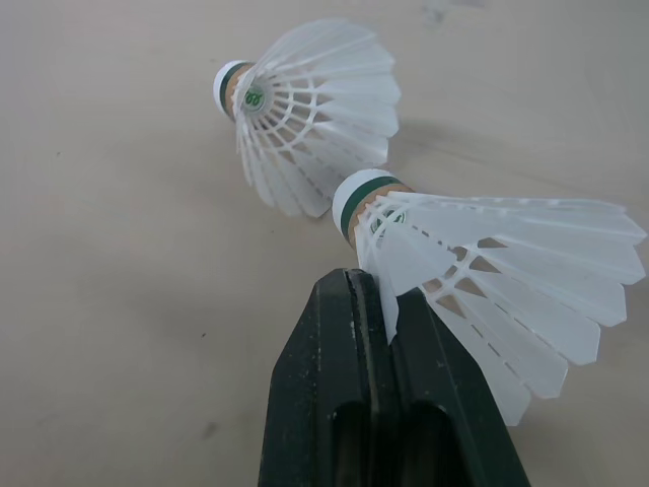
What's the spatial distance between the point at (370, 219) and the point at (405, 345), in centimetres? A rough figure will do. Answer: ~5 centimetres
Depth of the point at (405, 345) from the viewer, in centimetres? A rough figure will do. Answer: ~6 centimetres
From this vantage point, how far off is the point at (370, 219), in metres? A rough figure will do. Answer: ~0.11 metres
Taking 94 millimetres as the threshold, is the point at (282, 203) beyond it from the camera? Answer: yes
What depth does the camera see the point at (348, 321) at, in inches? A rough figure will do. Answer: ~3 inches
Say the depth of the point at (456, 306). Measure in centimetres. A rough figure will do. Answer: ~11 centimetres
